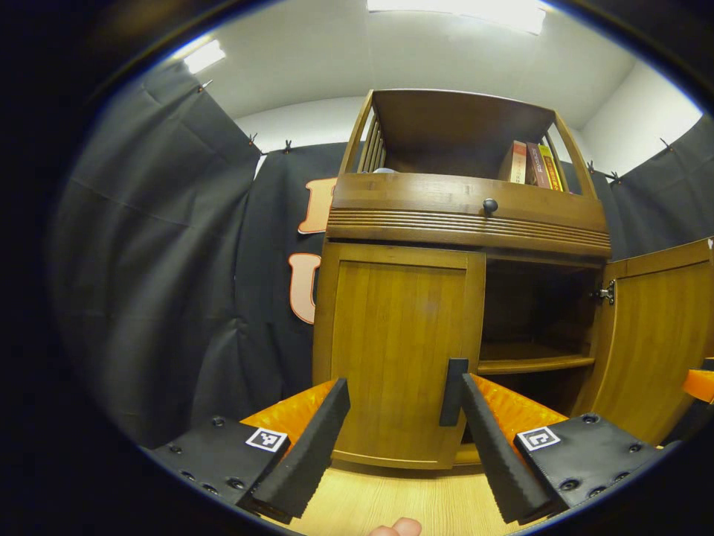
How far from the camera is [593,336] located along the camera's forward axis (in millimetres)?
273

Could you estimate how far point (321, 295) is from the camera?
39.3 cm

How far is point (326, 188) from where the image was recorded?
972mm

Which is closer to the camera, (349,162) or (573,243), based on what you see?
(573,243)

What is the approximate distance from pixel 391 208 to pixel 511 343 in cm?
52.0

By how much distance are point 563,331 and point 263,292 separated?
1088 millimetres

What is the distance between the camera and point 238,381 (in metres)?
0.828

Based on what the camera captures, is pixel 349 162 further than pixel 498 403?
Yes

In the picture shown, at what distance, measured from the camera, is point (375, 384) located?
1.149ft

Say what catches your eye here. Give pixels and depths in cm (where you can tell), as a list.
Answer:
- wooden shoe cabinet [463, 215]: 35.2 cm
- black vertical handle [454, 391]: 30.5 cm
- light wooden tabletop [389, 506]

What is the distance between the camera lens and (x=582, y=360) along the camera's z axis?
25.8 cm

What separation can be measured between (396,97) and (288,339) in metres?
1.092

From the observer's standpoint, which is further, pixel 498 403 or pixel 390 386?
pixel 390 386

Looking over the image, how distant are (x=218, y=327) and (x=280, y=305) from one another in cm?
30.0

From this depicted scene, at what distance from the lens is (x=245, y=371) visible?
884mm

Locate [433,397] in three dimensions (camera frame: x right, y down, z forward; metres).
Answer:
(0.116, 0.244, 0.323)

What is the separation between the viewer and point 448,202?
36.4cm

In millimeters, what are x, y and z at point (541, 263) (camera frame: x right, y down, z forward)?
(305, -11, 310)
